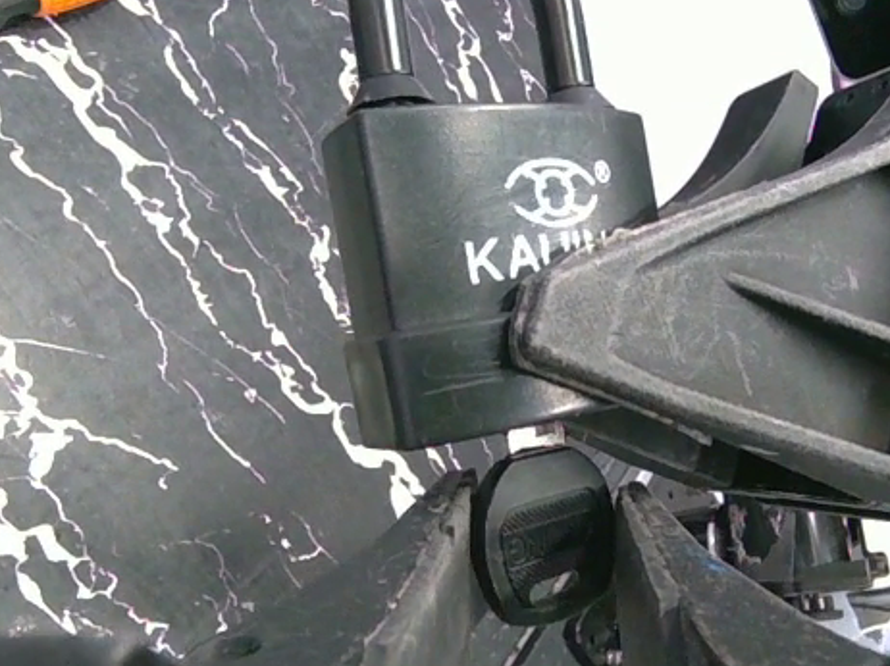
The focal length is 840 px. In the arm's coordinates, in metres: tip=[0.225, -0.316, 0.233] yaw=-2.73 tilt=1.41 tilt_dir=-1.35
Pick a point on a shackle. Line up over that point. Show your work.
Shackle: at (567, 49)
Spot straight below the gripper: (541, 493)
Error right in the picture ≈ -0.032 m (measured in the arm's xy plane; from this camera angle, the point appears right of the landing spot)
Error up in the picture ≈ 0.059 m
Picture right, in the arm's axes = (cos(yaw), sin(yaw)) = (cos(-2.73), sin(-2.73)) = (-0.916, -0.400)
Picture up, in the arm's axes = (-sin(yaw), cos(yaw)) = (0.400, -0.916)
Move = error right × picture right + error up × picture up = -0.032 × (-0.916, -0.400) + 0.059 × (0.400, -0.916) = (0.053, -0.041) m
New position = tip + move = (0.225, -0.316) + (0.053, -0.041) = (0.278, -0.357) m
Distance to move = √(0.053² + (-0.041)²) = 0.067 m
Lined up before the move (within 0.02 m)? 0.067 ≥ 0.02, so no
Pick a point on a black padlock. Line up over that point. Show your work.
Black padlock: at (476, 185)
Spot straight below the gripper: (541, 493)
Error right in the picture ≈ -0.044 m
Error up in the picture ≈ 0.028 m
Picture right, in the arm's axes = (cos(yaw), sin(yaw)) = (cos(-2.73), sin(-2.73)) = (-0.916, -0.400)
Picture up, in the arm's axes = (-sin(yaw), cos(yaw)) = (0.400, -0.916)
Move = error right × picture right + error up × picture up = -0.044 × (-0.916, -0.400) + 0.028 × (0.400, -0.916) = (0.052, -0.008) m
New position = tip + move = (0.225, -0.316) + (0.052, -0.008) = (0.277, -0.324) m
Distance to move = √(0.052² + (-0.008)²) = 0.053 m
Lined up before the move (within 0.02 m)? 0.053 ≥ 0.02, so no
